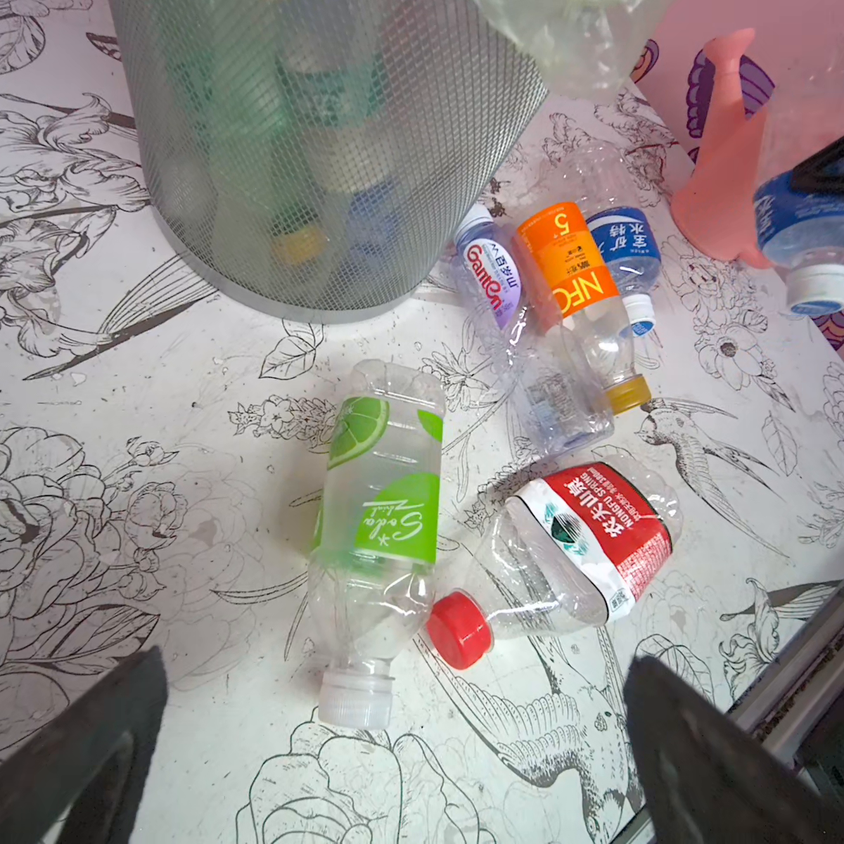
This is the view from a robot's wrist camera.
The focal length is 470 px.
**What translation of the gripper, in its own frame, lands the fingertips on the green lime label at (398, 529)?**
1 millimetre to the right; 56 millimetres down; 112 millimetres forward

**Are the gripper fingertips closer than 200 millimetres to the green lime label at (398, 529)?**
yes

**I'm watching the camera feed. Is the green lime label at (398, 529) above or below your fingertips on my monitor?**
above

